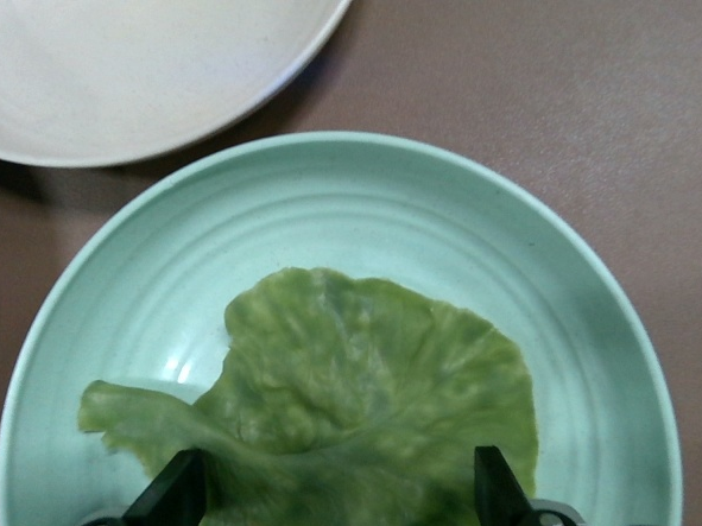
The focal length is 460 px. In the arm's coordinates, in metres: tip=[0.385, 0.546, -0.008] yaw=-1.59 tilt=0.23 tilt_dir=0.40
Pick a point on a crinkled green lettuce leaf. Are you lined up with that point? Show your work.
Crinkled green lettuce leaf: pixel (368, 417)
Spot straight below the gripper: (340, 454)
Gap right in the image ≈ 0.012 m
Gap up in the image ≈ 0.016 m
Image right, in the arm's axes = (cos(yaw), sin(yaw)) = (cos(-1.59), sin(-1.59)) = (-0.019, -1.000)
Image up, in the arm's axes = (-sin(yaw), cos(yaw)) = (1.000, -0.019)
Move = gap right * image right + gap up * image up = 0.012 * (-0.019, -1.000) + 0.016 * (1.000, -0.019) = (0.016, -0.012) m
Goal = tip + move = (0.385, 0.546) + (0.016, -0.012) = (0.401, 0.534) m
Distance to move = sqrt(0.016^2 + (-0.012)^2) = 0.02000 m
Lined up (within 0.02 m)? 0.02000 >= 0.02, so no
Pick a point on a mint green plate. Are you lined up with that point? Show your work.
Mint green plate: pixel (582, 344)
Spot straight below the gripper: (340, 454)
Gap right in the image ≈ 0.078 m
Gap up in the image ≈ 0.038 m
Image right, in the arm's axes = (cos(yaw), sin(yaw)) = (cos(-1.59), sin(-1.59)) = (-0.019, -1.000)
Image up, in the arm's axes = (-sin(yaw), cos(yaw)) = (1.000, -0.019)
Move = gap right * image right + gap up * image up = 0.078 * (-0.019, -1.000) + 0.038 * (1.000, -0.019) = (0.037, -0.079) m
Goal = tip + move = (0.385, 0.546) + (0.037, -0.079) = (0.422, 0.467) m
Distance to move = sqrt(0.037^2 + (-0.079)^2) = 0.087 m
Lined up (within 0.02 m)? 0.087 >= 0.02, so no
